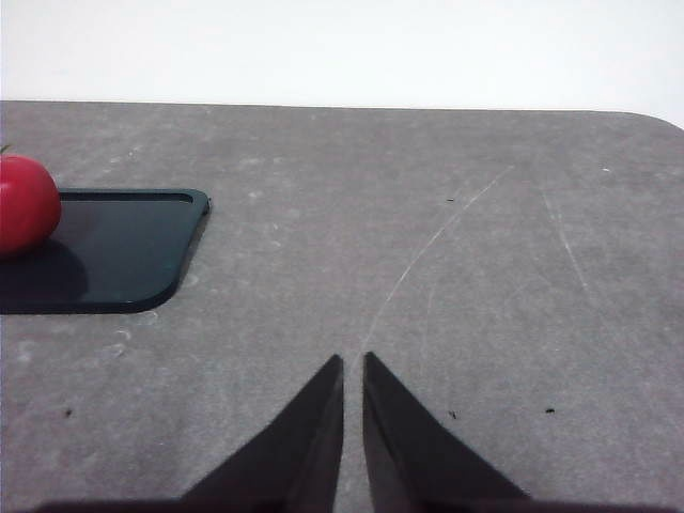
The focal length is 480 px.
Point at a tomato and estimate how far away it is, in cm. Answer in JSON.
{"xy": [29, 195], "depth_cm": 32.8}
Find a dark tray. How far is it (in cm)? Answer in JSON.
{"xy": [112, 257], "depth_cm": 35.5}
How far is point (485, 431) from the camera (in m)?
0.246
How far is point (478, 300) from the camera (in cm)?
33.5
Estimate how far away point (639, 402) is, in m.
0.266
